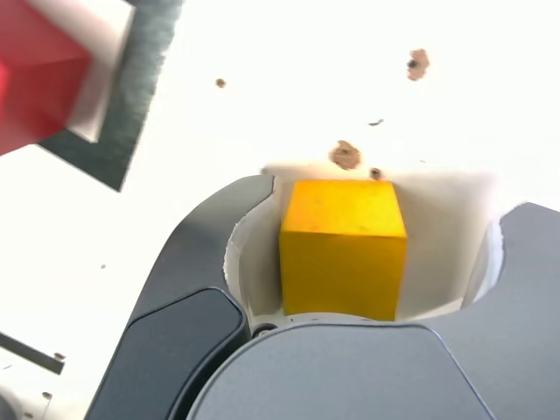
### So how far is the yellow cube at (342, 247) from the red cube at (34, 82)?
It comes to 11.6 centimeters.

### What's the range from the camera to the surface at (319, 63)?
12.1 centimeters from the camera.

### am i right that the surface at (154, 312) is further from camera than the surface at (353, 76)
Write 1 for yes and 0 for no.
0

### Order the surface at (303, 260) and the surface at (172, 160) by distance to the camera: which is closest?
Should be the surface at (303, 260).

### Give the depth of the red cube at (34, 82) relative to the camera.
11.4 centimeters or so.

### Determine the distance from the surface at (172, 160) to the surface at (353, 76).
Roughly 8.3 centimeters in a straight line.

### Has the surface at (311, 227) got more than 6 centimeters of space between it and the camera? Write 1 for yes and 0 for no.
1

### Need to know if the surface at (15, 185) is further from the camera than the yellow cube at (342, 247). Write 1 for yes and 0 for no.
1

